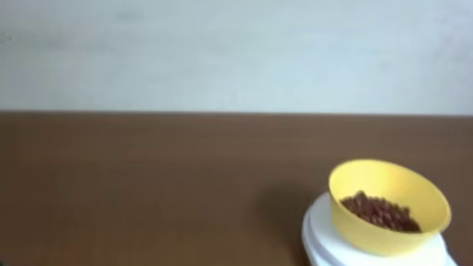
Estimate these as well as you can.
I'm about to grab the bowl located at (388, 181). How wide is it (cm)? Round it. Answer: Approx. 12 cm
